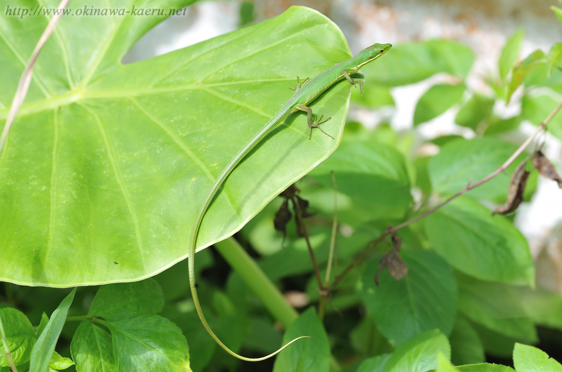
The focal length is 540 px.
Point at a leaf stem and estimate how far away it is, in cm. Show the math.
Pixel: (331, 251)
Endpoints: (321, 320), (332, 170)
Apparent size = √((332 − 321)² + (320 − 170)²) = 150 px
Physical size ≈ 8.7 cm
Depth = focal length × physical size ÷ apparent size = 540 × 8.7 ÷ 150 = 31.3 cm
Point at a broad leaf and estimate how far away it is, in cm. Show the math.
Pixel: (480, 242)
Endpoints: (430, 214), (533, 274)
Apparent size = √((533 − 430)² + (274 − 214)²) = 119 px
Physical size ≈ 6.8 cm
Depth = focal length × physical size ÷ apparent size = 540 × 6.8 ÷ 119 = 30.9 cm
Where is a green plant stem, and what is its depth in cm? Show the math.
Pixel: (257, 281)
Endpoints: (222, 240), (292, 321)
Apparent size = √((292 − 222)² + (321 − 240)²) = 107 px
Physical size ≈ 6.7 cm
Depth = focal length × physical size ÷ apparent size = 540 × 6.7 ÷ 107 = 33.8 cm
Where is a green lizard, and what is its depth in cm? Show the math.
Pixel: (291, 107)
Endpoints: (194, 303), (374, 44)
Apparent size = √((374 − 194)² + (303 − 44)²) = 315 px
Physical size ≈ 15.5 cm
Depth = focal length × physical size ÷ apparent size = 540 × 15.5 ÷ 315 = 26.6 cm
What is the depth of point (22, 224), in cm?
25.6
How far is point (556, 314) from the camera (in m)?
0.387
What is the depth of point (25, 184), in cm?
26.8
